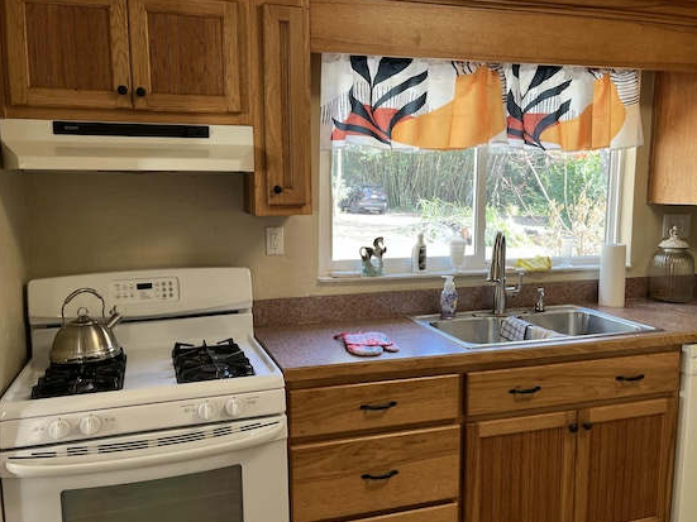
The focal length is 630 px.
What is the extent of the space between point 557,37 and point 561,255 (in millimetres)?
992

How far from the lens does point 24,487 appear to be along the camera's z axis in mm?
1613

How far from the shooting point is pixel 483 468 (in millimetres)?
2117

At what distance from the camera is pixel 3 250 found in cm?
182

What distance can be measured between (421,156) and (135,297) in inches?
50.4

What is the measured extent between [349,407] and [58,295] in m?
1.04

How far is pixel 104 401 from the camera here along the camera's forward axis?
65.0 inches

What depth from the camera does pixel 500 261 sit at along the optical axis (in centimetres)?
256

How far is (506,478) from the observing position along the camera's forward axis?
2.15 metres

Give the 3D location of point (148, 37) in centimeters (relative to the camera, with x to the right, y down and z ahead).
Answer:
(-61, -69, 194)

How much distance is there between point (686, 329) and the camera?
91.5 inches

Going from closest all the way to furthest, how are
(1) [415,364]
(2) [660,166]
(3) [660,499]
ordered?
(1) [415,364] → (3) [660,499] → (2) [660,166]

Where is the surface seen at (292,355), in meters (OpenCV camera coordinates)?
(-0.18, 0.30, 2.00)

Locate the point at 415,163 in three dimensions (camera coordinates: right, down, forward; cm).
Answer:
(28, -41, 266)

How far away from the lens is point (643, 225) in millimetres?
2948

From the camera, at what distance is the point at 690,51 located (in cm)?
254

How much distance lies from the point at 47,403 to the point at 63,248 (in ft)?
2.49

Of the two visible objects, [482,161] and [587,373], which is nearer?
[587,373]

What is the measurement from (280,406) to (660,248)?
6.57ft

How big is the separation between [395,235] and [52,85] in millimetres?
1401

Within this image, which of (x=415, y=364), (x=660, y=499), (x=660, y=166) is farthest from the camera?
(x=660, y=166)

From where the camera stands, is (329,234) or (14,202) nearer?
(14,202)
